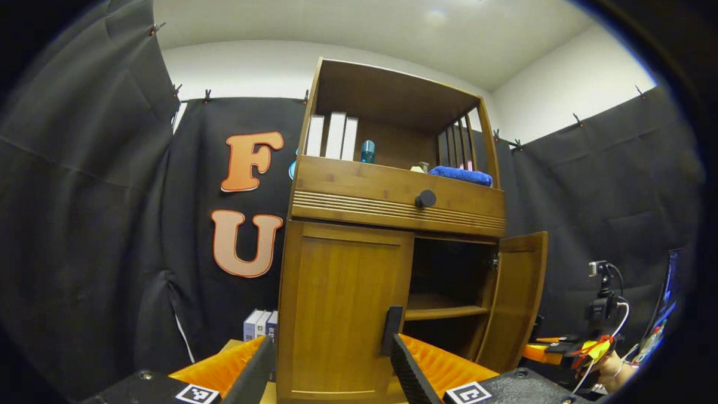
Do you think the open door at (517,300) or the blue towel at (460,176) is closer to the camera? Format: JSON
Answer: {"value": "open door"}
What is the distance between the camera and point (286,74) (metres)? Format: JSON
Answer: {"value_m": 2.19}
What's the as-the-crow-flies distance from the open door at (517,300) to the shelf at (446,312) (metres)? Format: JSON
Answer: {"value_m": 0.20}
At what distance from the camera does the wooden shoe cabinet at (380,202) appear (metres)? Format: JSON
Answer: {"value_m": 0.53}
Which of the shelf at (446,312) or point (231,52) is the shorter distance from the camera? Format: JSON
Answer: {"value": "shelf at (446,312)"}
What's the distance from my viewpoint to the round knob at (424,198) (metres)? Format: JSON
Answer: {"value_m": 0.52}
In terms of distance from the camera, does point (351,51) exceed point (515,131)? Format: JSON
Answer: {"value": true}
